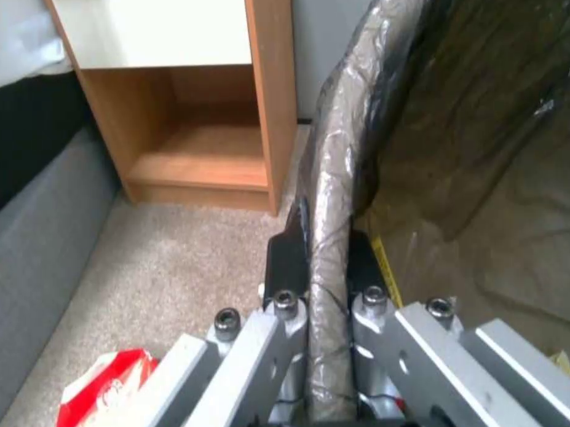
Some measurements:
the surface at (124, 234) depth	27.8 inches
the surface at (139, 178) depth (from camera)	28.7 inches
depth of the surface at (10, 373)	19.4 inches
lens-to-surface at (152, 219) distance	28.7 inches
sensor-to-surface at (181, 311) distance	22.7 inches
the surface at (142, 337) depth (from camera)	21.7 inches
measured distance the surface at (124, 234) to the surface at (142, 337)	9.3 inches
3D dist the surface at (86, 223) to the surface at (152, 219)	5.3 inches
